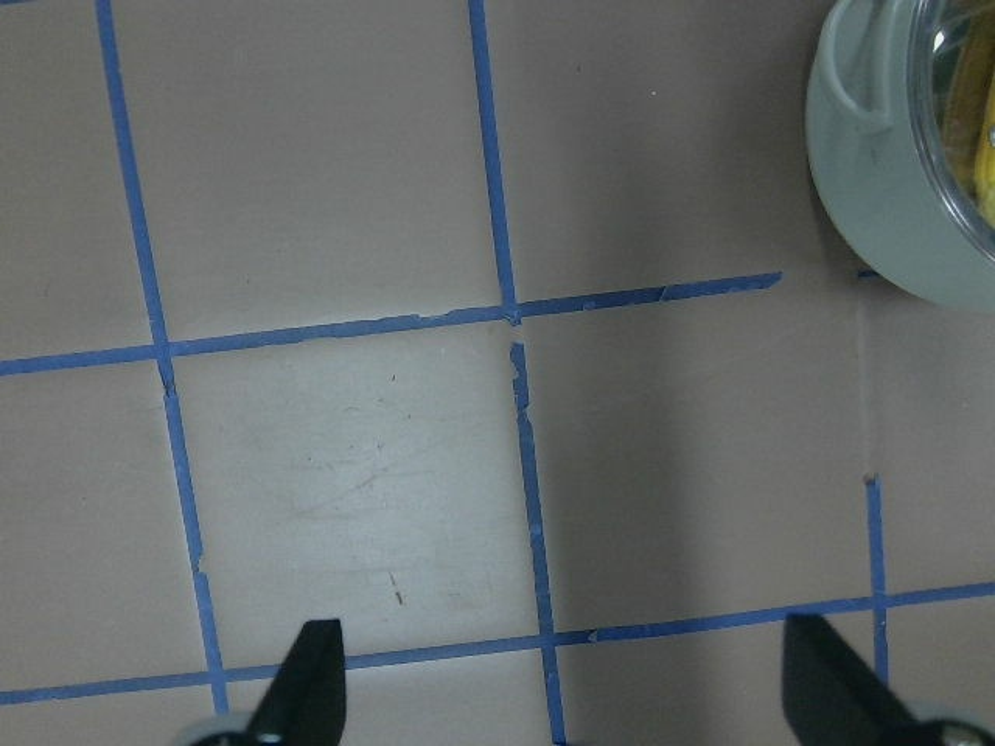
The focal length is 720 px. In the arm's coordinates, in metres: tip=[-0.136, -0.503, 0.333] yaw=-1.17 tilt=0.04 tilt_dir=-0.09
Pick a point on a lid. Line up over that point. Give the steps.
Lid: pixel (952, 53)
Where the gripper would land: (515, 420)
Offset right in the image ≈ 0.262 m
Offset up in the image ≈ 0.221 m
Image right, in the arm's axes = (cos(yaw), sin(yaw)) = (cos(-1.17), sin(-1.17)) = (0.390, -0.921)
Image up, in the arm's axes = (-sin(yaw), cos(yaw)) = (0.921, 0.390)
Move = offset right × image right + offset up × image up = 0.262 × (0.390, -0.921) + 0.221 × (0.921, 0.390) = (0.306, -0.155) m
Goal = tip + move = (-0.136, -0.503) + (0.306, -0.155) = (0.170, -0.658) m
Length of the move = √(0.306² + (-0.155)²) = 0.343 m
Already lined up (within 0.02 m)? 0.343 ≥ 0.02, so no
